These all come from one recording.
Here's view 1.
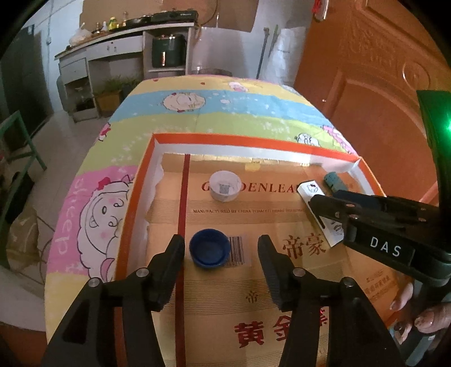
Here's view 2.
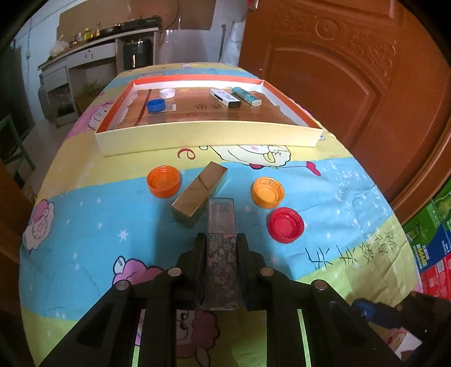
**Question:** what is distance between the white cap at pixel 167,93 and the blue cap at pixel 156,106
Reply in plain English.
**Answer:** Around 66 millimetres.

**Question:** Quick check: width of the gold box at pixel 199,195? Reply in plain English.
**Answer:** I'd put it at 20 millimetres.

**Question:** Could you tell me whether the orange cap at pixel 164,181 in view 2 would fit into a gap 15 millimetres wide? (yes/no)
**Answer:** no

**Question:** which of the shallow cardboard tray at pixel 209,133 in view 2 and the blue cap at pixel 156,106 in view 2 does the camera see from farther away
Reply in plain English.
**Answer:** I think the blue cap.

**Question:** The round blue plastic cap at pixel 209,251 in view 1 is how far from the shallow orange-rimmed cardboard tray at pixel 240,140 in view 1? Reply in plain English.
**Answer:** Looks like 123 millimetres.

